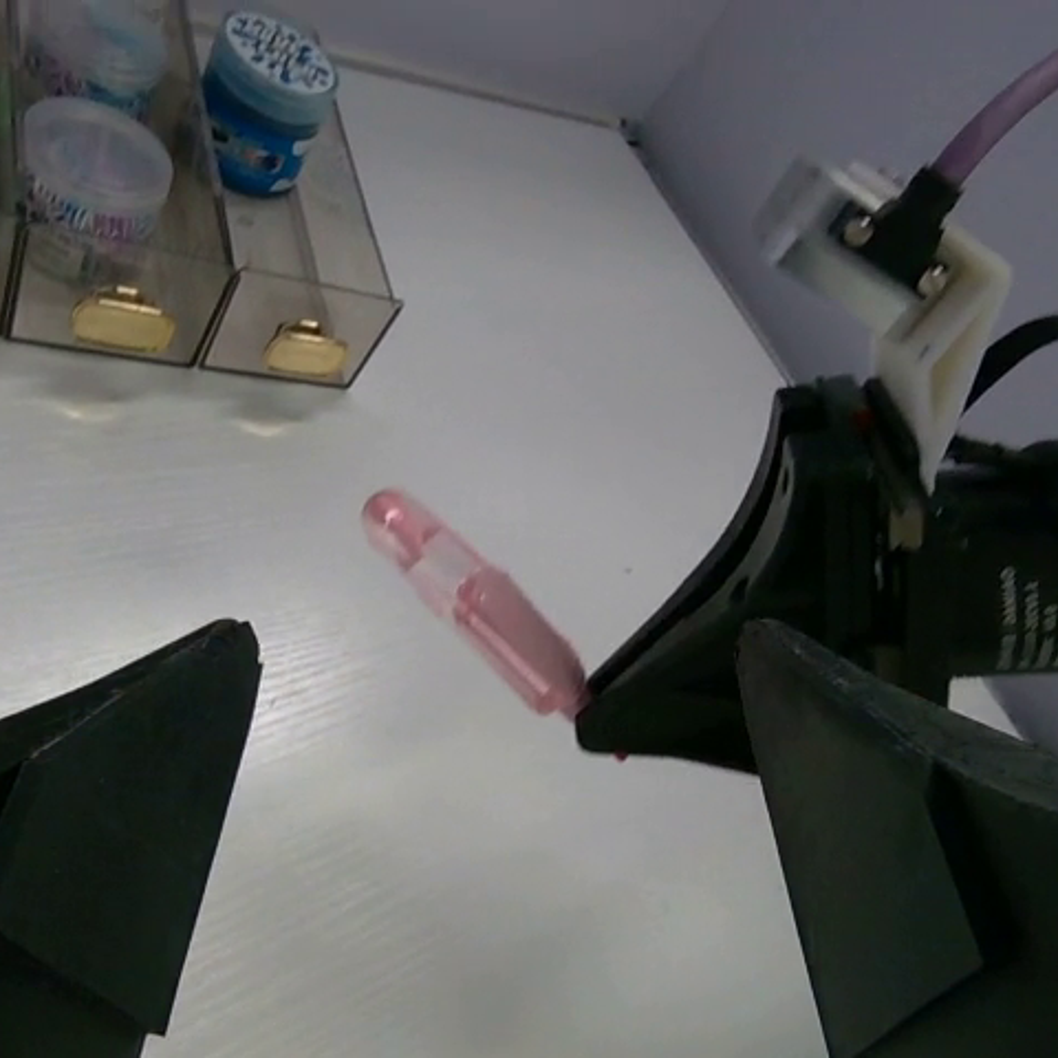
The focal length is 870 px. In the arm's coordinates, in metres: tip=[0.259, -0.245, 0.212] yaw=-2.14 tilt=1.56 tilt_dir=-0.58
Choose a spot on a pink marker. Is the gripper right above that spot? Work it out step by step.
Pink marker: pixel (461, 585)
Where the gripper would land: (192, 914)
Error right in the picture ≈ 0.029 m
Error up in the picture ≈ 0.066 m
Picture right, in the arm's axes = (cos(yaw), sin(yaw)) = (cos(-2.14), sin(-2.14)) = (-0.539, -0.842)
Picture up, in the arm's axes = (-sin(yaw), cos(yaw)) = (0.842, -0.539)
Move = error right × picture right + error up × picture up = 0.029 × (-0.539, -0.842) + 0.066 × (0.842, -0.539) = (0.040, -0.060) m
Goal = tip + move = (0.259, -0.245) + (0.040, -0.060) = (0.299, -0.305) m
Distance to move = √(0.040² + (-0.060)²) = 0.072 m
Lined up (within 0.02 m)? 0.072 ≥ 0.02, so no
